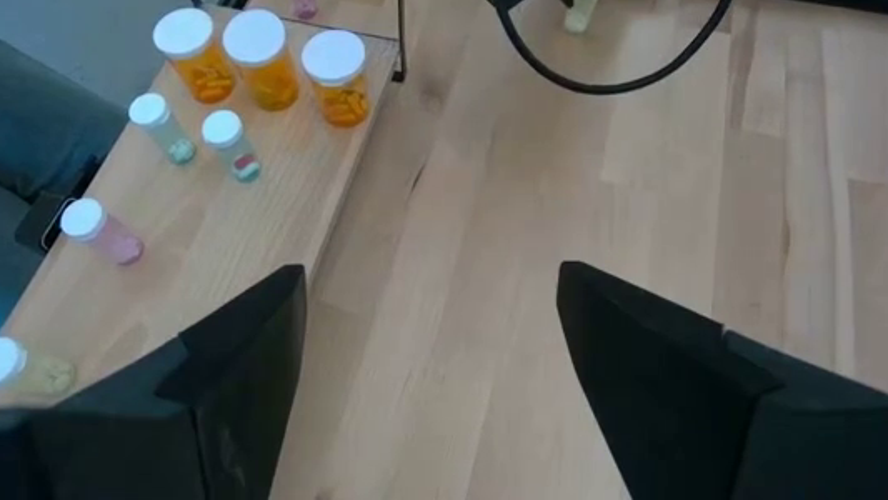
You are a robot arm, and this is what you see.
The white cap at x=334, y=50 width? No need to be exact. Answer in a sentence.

It measures about 4cm.

